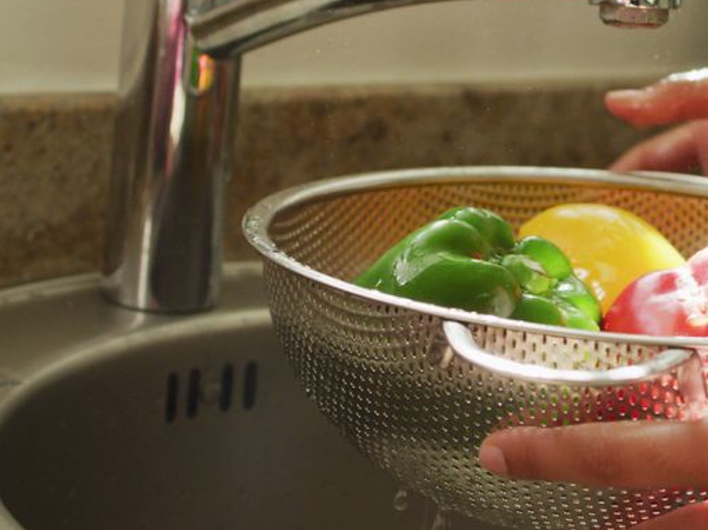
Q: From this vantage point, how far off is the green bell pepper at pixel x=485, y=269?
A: 75.6 cm
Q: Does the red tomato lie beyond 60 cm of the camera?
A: yes
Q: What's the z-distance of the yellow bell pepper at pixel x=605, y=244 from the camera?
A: 83.8 cm
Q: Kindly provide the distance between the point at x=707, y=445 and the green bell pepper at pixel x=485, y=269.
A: 11.7 cm
